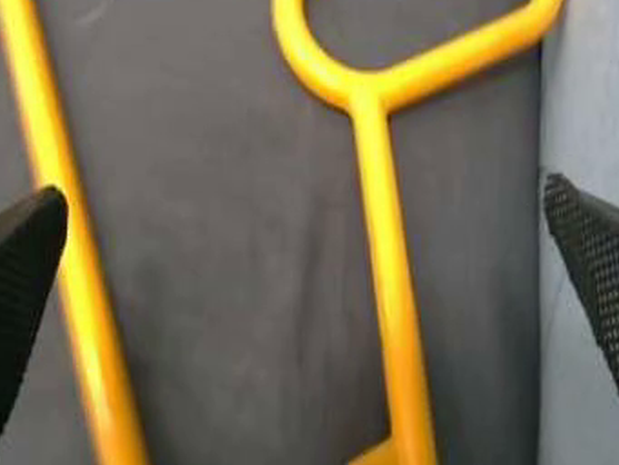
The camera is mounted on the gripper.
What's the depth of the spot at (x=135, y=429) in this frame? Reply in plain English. The z-distance from the camera to the spot at (x=135, y=429) is 16.5 centimetres.
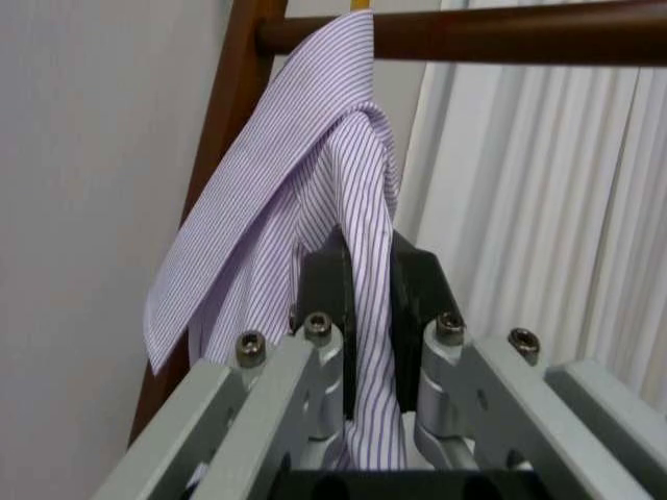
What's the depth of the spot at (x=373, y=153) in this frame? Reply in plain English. The z-distance from the camera to the spot at (x=373, y=153) is 13.6 centimetres.
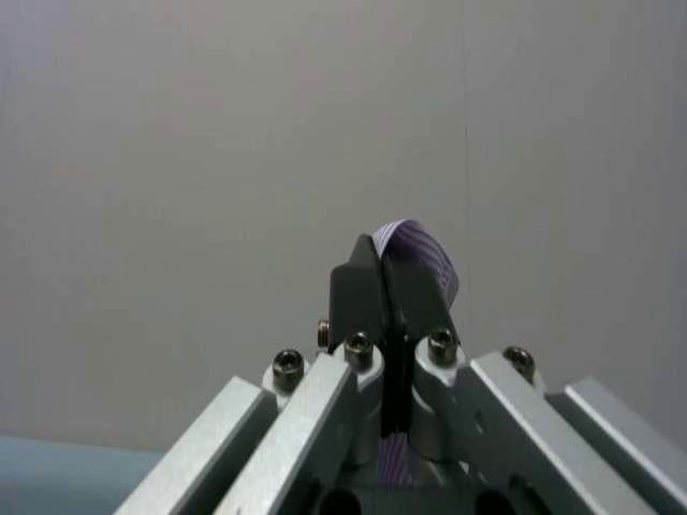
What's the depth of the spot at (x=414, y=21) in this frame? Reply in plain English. The z-distance from the camera to the spot at (x=414, y=21) is 66.4 centimetres.
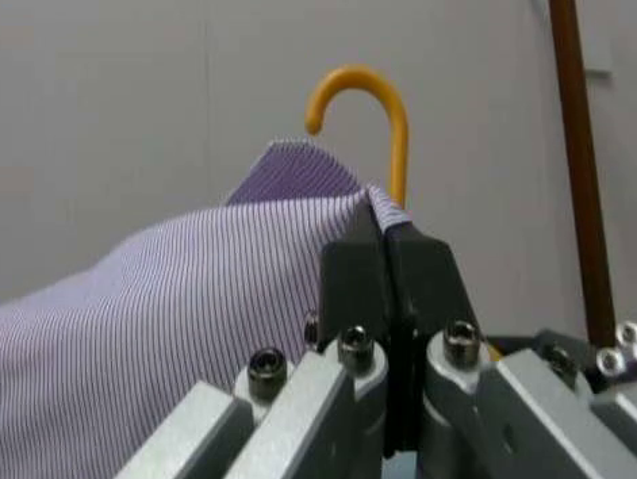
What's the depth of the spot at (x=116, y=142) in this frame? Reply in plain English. The z-distance from the camera to the spot at (x=116, y=142) is 65.4 centimetres.
